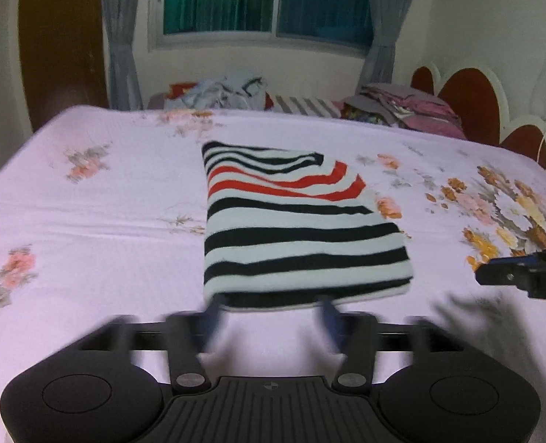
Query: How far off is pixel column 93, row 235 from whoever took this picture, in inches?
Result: About 11in.
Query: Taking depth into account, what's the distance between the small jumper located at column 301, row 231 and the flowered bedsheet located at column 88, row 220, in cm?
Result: About 28cm.
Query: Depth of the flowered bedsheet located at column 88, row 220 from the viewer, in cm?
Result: About 31cm.
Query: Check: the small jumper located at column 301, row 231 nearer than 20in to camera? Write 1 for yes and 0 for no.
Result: 1
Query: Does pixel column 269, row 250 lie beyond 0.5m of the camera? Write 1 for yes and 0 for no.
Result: 0
